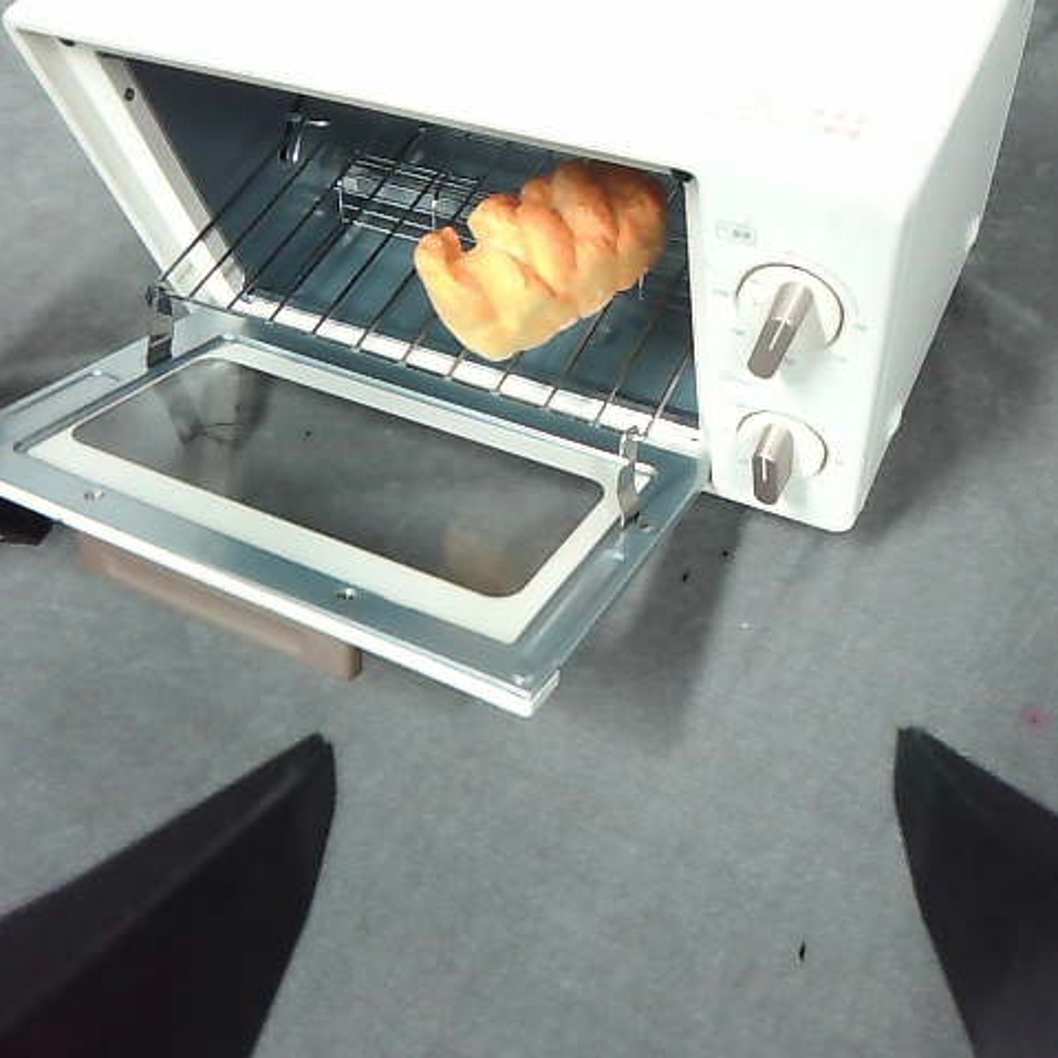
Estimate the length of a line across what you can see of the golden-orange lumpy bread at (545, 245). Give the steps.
Actual size ≈ 5.4 cm
Endpoints: (516, 194), (586, 317)
Size in pixels = √((586 - 516)² + (317 - 194)²) = 142 px
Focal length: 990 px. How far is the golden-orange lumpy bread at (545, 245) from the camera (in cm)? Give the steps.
Distance = focal length × actual size / size in pixels = 990 × 5.4 / 142 = 37.6 cm
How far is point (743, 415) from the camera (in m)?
0.39
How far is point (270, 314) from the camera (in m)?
0.53
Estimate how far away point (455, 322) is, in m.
0.40
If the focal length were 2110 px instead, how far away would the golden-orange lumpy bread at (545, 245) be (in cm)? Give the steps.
Distance = focal length × actual size / size in pixels = 2110 × 5.4 / 142 = 80.2 cm
